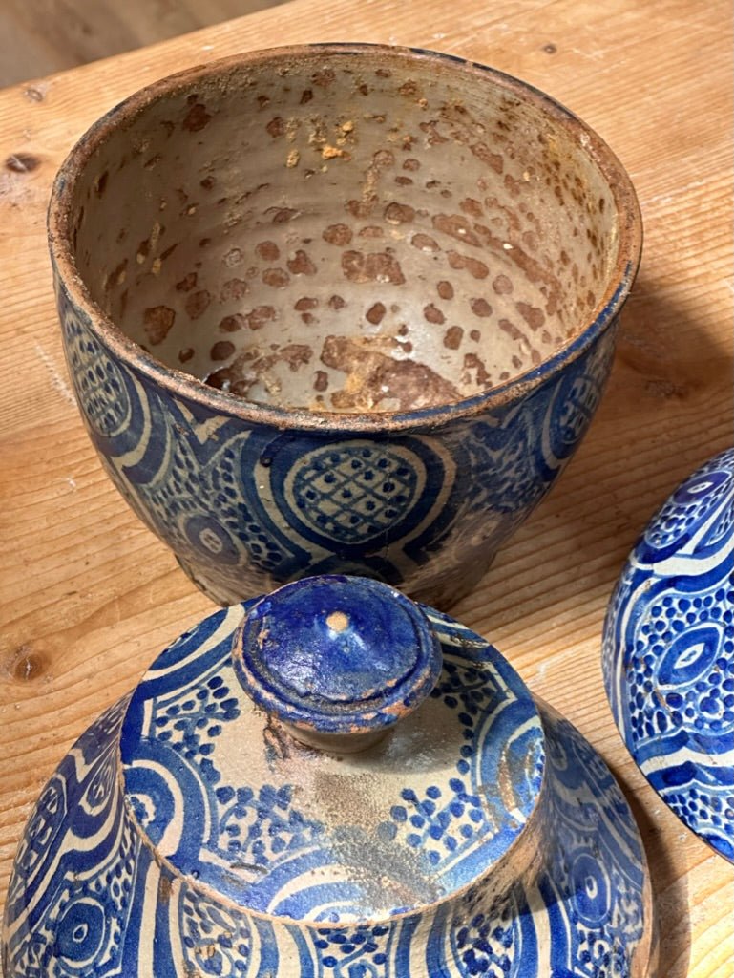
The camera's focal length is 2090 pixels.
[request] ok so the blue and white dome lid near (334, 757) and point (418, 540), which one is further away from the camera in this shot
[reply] Point (418, 540)
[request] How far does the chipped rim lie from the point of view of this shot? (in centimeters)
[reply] 72.5 centimetres
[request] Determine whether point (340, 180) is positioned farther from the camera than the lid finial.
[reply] Yes
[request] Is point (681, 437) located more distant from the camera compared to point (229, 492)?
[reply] Yes
